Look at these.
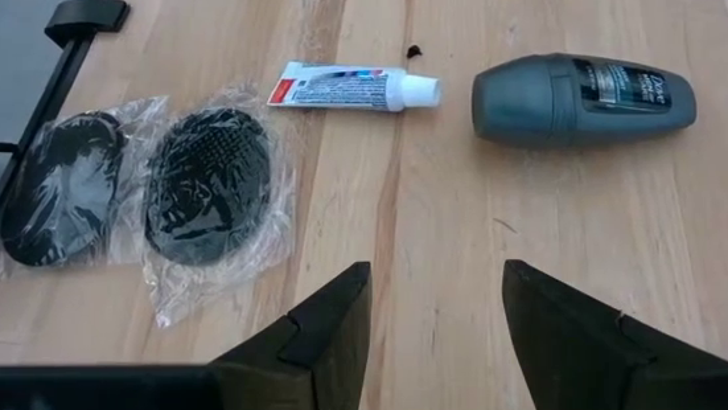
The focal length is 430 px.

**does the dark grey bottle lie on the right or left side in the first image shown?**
right

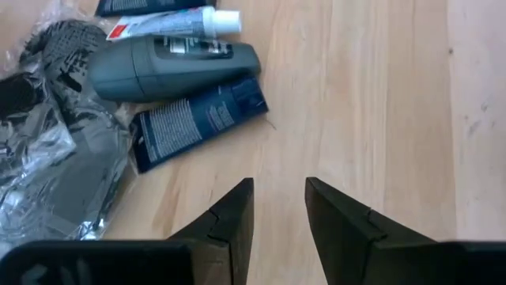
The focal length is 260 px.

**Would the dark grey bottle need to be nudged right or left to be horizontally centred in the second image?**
right

